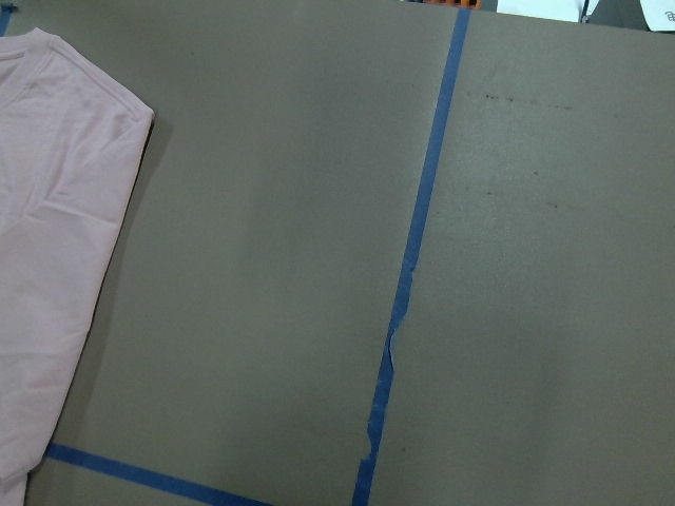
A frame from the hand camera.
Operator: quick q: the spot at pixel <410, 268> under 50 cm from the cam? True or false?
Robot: True.
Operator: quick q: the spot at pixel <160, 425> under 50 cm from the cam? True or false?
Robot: True.
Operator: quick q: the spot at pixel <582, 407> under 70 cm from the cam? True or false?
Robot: True.
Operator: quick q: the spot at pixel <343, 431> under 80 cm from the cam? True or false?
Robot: True.
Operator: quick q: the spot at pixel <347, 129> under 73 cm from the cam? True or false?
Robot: True.
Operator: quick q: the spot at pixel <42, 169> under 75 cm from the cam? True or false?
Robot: True.
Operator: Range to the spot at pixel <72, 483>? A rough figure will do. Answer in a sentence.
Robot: The z-distance from the camera to the spot at pixel <72, 483> is 33 cm.
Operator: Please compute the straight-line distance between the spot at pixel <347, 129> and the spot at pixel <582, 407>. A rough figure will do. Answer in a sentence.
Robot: A string stretched from the spot at pixel <347, 129> to the spot at pixel <582, 407> would measure 26 cm.
